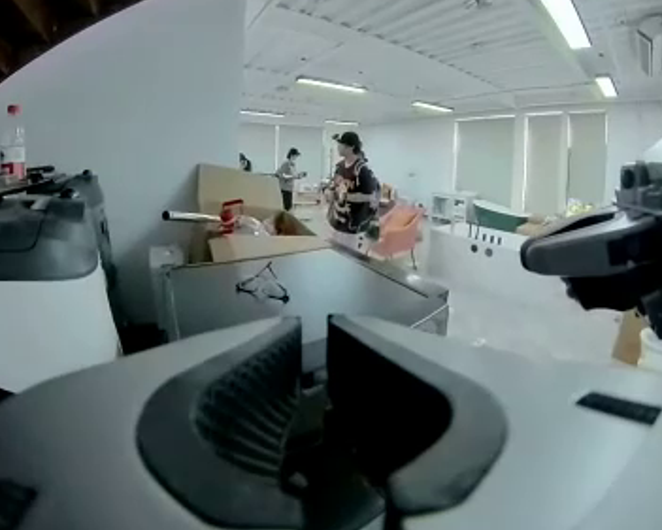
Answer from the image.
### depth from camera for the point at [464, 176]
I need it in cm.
592.3 cm

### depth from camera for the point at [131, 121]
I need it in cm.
122.8 cm

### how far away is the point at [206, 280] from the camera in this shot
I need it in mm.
759 mm

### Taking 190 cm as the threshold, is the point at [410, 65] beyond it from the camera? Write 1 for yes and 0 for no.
1

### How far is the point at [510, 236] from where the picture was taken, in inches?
131.3 in

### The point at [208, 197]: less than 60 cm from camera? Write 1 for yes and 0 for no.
0

